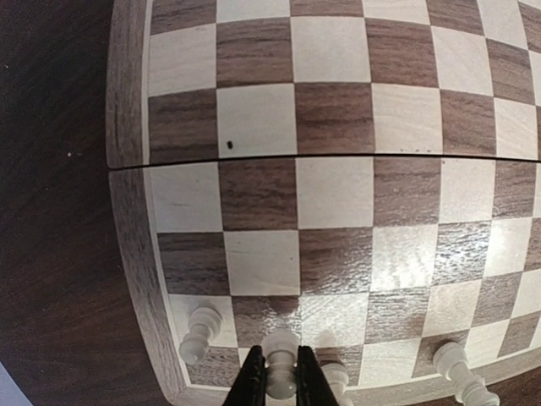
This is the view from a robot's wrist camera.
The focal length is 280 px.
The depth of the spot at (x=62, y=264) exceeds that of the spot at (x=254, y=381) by 84 mm.
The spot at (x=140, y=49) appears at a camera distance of 102 mm.
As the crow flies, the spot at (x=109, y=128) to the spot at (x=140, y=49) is 38 mm.
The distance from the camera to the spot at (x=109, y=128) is 109 mm.
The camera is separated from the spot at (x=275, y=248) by 116 mm.
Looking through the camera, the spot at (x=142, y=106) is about 107 mm away.
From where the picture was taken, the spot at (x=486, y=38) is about 92 mm away.
